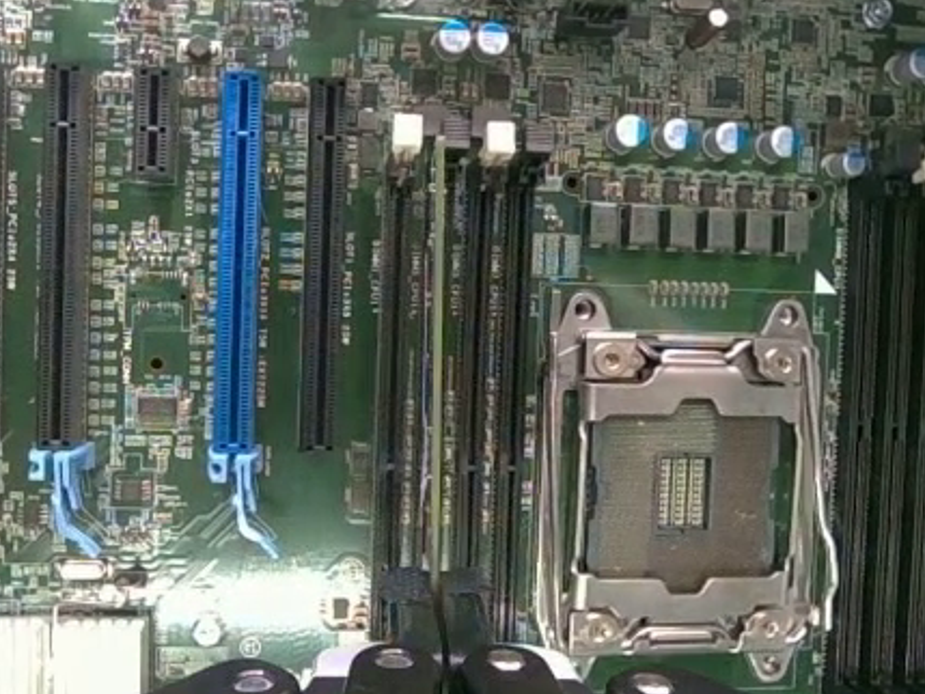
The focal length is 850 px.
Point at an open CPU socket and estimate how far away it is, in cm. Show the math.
Location: (680, 481)
Edge pixels: (681, 652), (695, 334)
Apparent size = √((695 − 681)² + (652 − 334)²) = 318 px
Real size ≈ 8.4 cm
Depth = focal length × real size ÷ apparent size = 850 × 8.4 ÷ 318 = 22.5 cm
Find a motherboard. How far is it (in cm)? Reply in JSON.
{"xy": [139, 518], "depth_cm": 21.0}
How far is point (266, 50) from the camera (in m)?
0.210
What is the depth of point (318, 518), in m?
0.215
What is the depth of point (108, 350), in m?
0.208
